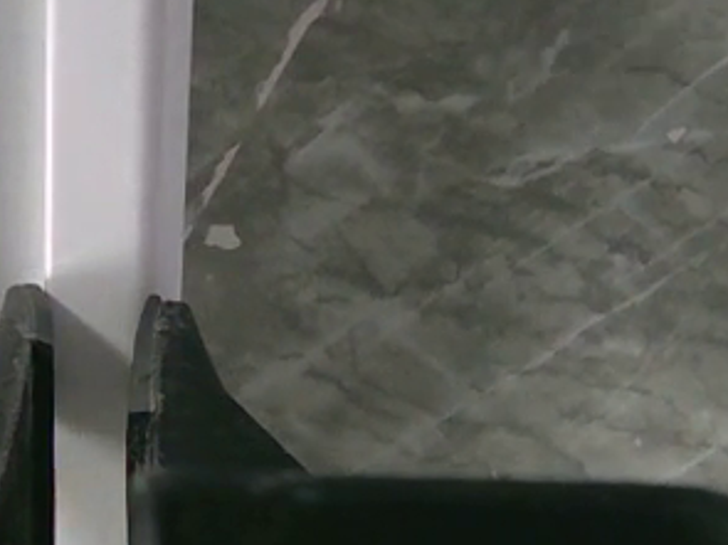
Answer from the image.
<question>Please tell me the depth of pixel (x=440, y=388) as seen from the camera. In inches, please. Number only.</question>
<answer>10.1</answer>
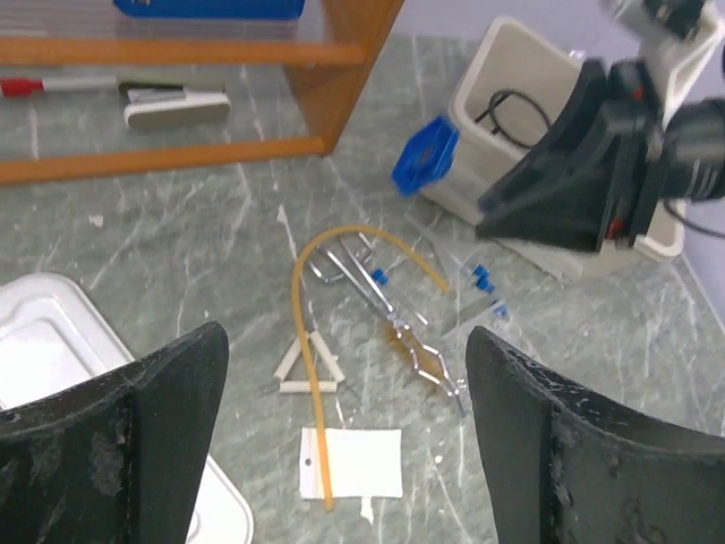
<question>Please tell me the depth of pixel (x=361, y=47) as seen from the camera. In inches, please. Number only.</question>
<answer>17.4</answer>
